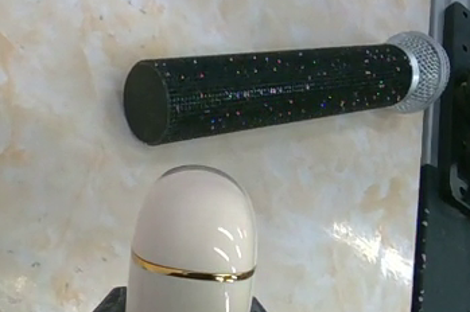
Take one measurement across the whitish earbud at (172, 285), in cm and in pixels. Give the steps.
Real size ≈ 2.1 cm
Edge pixels: (128, 281), (251, 294)
Apparent size = √((251 − 128)² + (294 − 281)²) = 124 px
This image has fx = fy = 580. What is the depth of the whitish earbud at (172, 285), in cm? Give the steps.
Depth = focal length × real size ÷ apparent size = 580 × 2.1 ÷ 124 = 9.8 cm
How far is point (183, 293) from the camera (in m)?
0.095
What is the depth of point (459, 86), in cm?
44.0
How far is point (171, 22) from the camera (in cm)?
31.7
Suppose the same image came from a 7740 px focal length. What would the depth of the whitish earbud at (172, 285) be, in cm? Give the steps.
Depth = focal length × real size ÷ apparent size = 7740 × 2.1 ÷ 124 = 131.1 cm
